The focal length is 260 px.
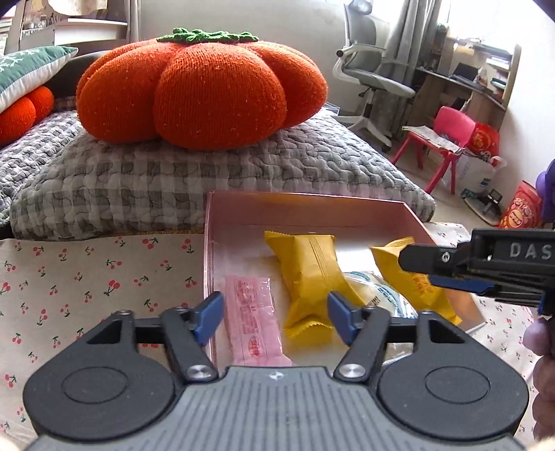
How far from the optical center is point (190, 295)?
0.718ft

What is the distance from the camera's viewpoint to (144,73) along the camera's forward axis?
0.199 m

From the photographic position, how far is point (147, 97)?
205 mm

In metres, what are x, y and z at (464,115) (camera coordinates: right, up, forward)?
(1.152, 0.732, 1.118)

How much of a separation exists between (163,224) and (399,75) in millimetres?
2172

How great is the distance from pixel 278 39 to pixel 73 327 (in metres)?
2.153

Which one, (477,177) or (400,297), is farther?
(477,177)

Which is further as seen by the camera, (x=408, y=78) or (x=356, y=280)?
(x=408, y=78)

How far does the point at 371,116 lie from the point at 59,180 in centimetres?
205.6

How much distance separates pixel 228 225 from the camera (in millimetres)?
283

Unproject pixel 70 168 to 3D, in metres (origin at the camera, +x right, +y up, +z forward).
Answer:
(-0.240, 0.079, 0.224)

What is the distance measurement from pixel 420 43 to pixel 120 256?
7.921 feet

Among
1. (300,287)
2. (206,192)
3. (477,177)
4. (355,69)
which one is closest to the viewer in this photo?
(300,287)

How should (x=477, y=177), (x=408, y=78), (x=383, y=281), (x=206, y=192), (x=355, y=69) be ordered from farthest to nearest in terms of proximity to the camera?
(x=408, y=78), (x=355, y=69), (x=477, y=177), (x=206, y=192), (x=383, y=281)

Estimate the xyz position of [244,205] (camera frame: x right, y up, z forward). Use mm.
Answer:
(-33, 33, 276)

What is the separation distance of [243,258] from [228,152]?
12.7 centimetres

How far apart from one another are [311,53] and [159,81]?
2.046 meters

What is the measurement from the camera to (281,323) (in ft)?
0.640

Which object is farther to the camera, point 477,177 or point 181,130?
point 477,177

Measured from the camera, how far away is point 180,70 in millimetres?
199

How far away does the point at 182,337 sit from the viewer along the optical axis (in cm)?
7.7

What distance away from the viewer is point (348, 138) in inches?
15.58

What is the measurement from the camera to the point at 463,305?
209 millimetres
